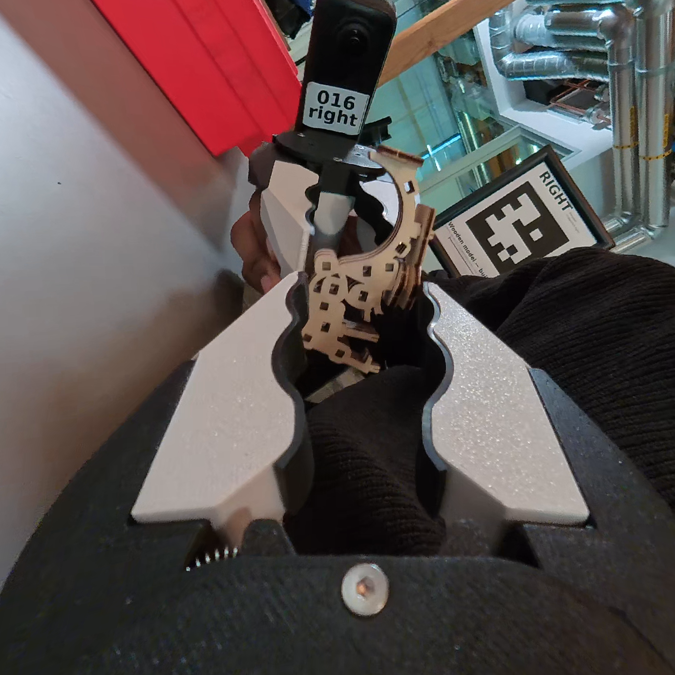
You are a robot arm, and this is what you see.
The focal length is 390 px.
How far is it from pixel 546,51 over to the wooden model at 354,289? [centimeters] 434.1 cm.
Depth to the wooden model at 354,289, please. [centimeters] 15.2 cm.
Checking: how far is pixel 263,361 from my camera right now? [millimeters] 96 mm.
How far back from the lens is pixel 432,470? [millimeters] 73 mm.
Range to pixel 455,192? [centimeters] 416.9 cm.
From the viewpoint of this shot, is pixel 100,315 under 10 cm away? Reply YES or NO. NO.
